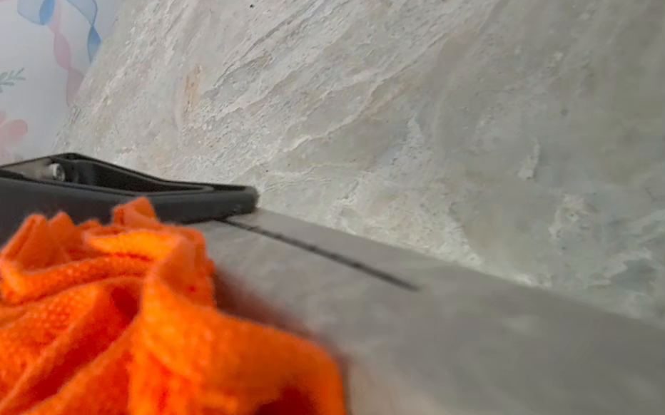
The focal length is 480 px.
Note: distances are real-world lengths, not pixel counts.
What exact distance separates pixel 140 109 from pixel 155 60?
56 millimetres

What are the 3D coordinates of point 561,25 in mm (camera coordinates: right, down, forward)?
(135, -106, 364)

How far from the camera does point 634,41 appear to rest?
34.5 cm

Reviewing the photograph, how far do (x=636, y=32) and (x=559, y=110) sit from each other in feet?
0.174

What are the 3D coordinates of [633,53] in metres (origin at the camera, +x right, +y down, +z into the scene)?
(0.164, -0.081, 0.343)

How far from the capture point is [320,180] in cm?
40.7

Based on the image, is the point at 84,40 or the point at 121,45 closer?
the point at 121,45

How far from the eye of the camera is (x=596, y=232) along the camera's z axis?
325 millimetres

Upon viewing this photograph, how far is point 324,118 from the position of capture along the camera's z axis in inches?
16.52

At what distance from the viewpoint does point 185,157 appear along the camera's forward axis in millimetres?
479

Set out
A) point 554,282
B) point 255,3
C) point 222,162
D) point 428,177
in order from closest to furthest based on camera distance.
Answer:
point 554,282
point 428,177
point 222,162
point 255,3

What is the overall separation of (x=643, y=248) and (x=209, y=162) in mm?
326

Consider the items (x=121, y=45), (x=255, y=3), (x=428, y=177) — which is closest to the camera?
(x=428, y=177)

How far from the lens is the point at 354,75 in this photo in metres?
0.418

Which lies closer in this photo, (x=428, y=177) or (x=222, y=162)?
(x=428, y=177)

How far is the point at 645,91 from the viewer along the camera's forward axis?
1.101ft

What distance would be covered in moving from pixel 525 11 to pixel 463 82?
0.174ft

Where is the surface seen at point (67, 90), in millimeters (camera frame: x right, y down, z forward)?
(-383, -161, 634)

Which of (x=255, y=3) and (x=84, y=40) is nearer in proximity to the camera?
(x=255, y=3)

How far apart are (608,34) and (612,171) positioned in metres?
0.080

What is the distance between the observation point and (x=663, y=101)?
0.331 meters

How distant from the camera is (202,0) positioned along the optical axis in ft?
1.712

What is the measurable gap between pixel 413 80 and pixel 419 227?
0.106 m
